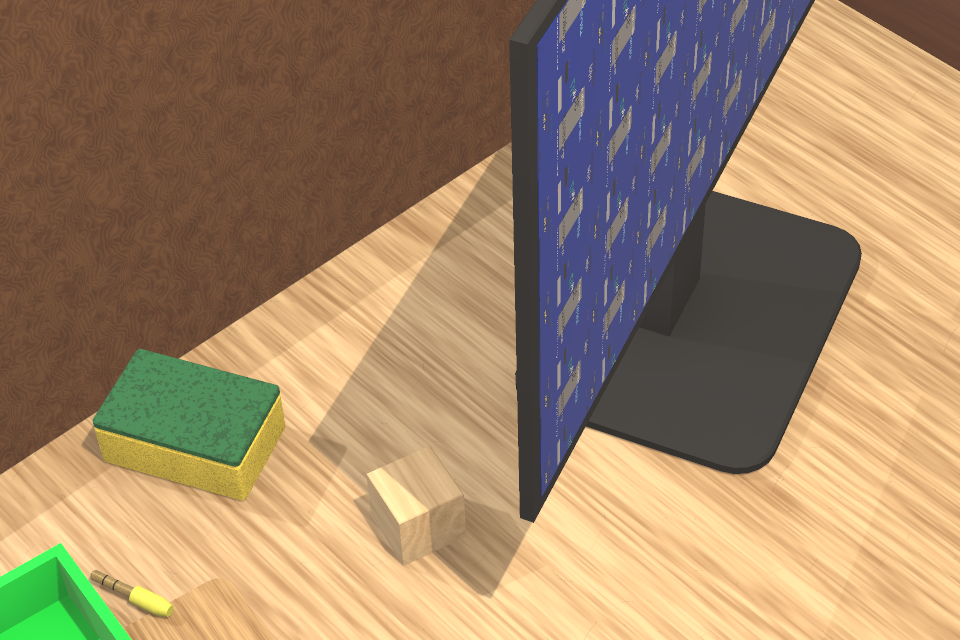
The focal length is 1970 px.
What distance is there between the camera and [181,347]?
168.6cm

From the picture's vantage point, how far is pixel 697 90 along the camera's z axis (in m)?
1.081

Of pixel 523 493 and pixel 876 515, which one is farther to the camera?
pixel 876 515

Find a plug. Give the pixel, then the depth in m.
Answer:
(135,594), 1.127 m

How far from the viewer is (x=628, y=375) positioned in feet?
4.033

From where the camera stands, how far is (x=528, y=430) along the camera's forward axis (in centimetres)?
97.6

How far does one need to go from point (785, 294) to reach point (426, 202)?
0.255m

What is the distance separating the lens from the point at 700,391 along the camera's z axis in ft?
3.999

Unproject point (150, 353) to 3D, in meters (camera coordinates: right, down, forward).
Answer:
(-0.203, 0.021, 1.213)

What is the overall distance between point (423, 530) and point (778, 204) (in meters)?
0.371

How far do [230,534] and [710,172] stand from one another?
1.171 ft

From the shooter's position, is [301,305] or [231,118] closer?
[301,305]

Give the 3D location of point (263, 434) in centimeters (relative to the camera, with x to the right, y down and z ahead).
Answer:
(-13.0, 6.9, 118.5)

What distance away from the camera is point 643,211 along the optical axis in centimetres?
104.9

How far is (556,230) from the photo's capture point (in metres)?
0.908

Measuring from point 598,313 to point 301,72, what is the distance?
0.641 metres

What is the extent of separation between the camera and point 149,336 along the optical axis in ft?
5.408

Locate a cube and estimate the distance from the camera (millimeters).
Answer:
[416, 505], 1127 millimeters
